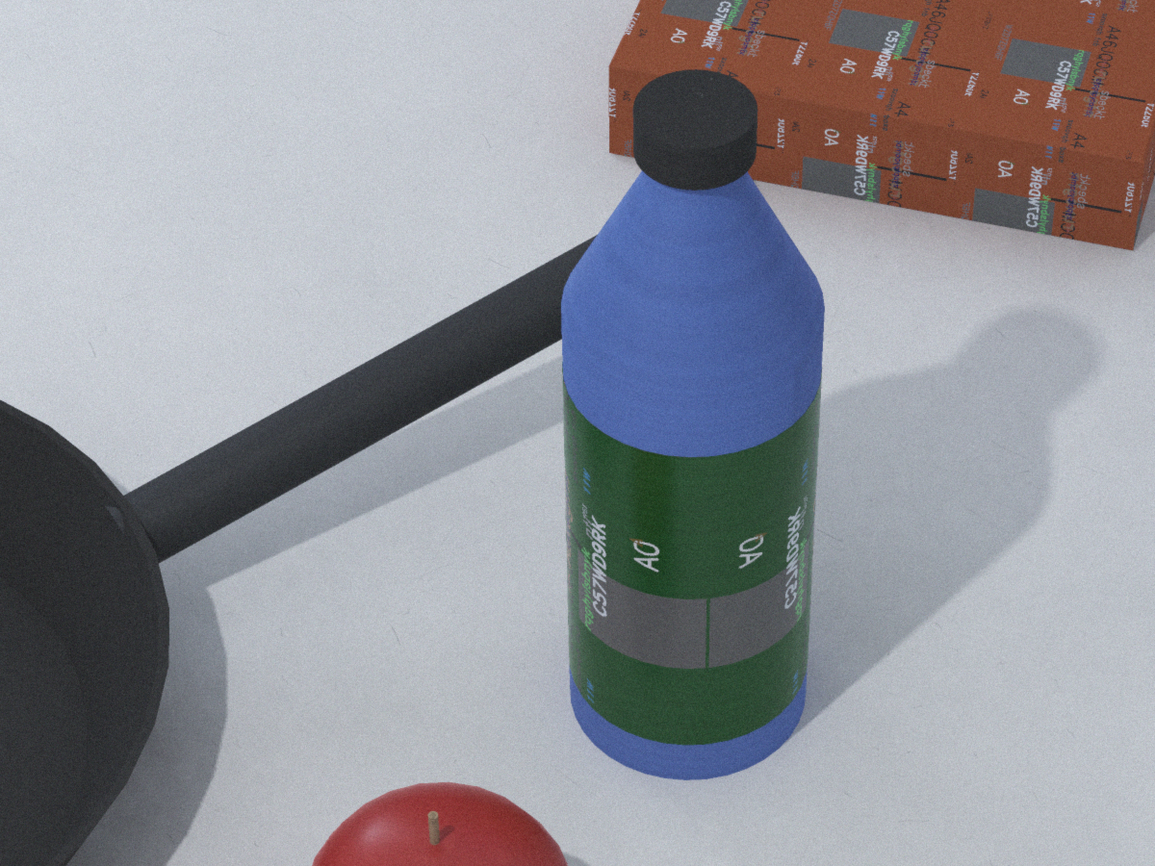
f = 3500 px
If you measured straight from the bottle at (691,449) to the point at (898,830) with a ruler, what would you get in millimetres? No need to be exact. Answer: 142 millimetres
Report the depth value at the point at (799,529). I need it in millimetres. No need to be exact. Answer: 919 millimetres
how far away is the point at (798,476) from the camera in this shot
I need it in millimetres. No need to be exact. Answer: 904 millimetres
Range to the bottle at (691,449) in millimetres? No need to be exact. Answer: 877 millimetres
Is the point at (286,307) less than 2000 millimetres from the camera? (Y/N) Answer: Y
Give me the depth of the point at (689,32). I need it in millimetres. No need to be exact. Answer: 1143 millimetres
Guess how far the point at (164,311) is from the lens. I need it in millimetres. No need to be exact. Answer: 1107 millimetres
How far away does the point at (719,566) sit from the point where this was shot in millimetres? No need to be exact. Answer: 908 millimetres
